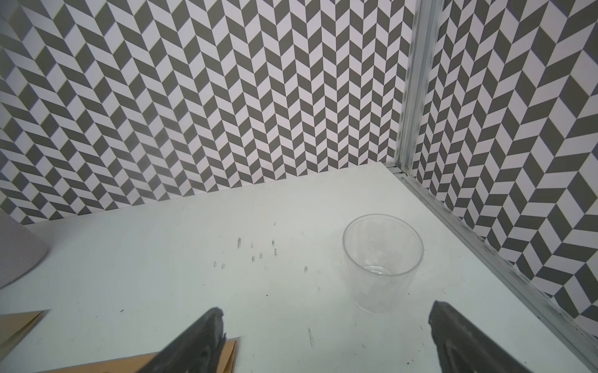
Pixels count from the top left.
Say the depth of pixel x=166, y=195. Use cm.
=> 46.5
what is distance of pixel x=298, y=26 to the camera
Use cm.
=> 35.4
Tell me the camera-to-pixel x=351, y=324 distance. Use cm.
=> 22.0
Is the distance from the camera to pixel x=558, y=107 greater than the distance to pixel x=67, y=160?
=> nope
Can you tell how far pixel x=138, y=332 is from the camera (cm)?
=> 22.5
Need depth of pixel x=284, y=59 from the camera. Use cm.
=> 37.5
